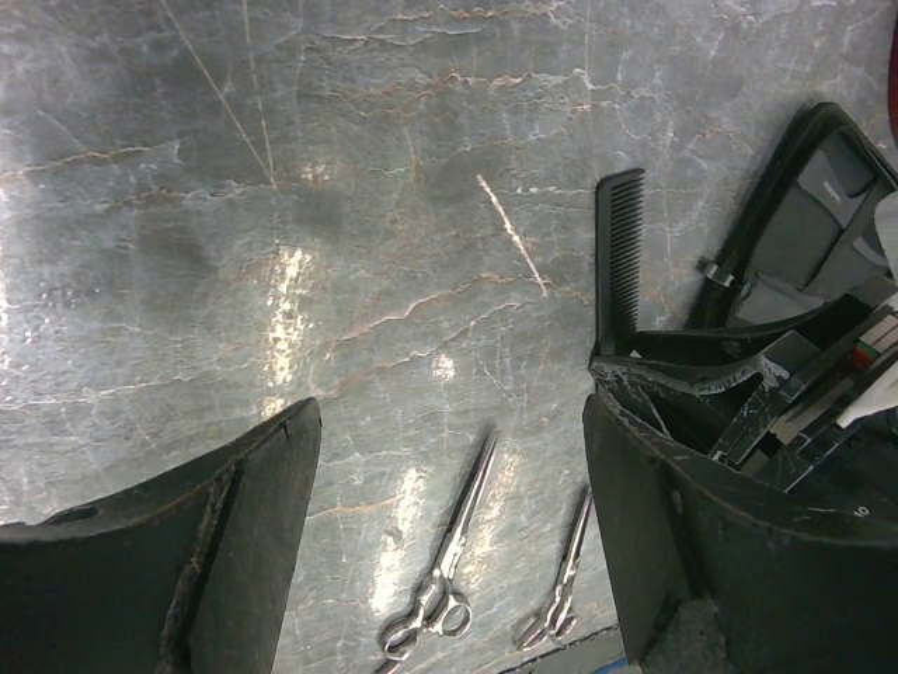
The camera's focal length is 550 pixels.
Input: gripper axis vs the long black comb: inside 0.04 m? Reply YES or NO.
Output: NO
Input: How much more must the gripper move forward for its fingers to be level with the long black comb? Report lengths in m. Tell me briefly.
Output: To be level with the long black comb, the gripper must still advance 0.125 m.
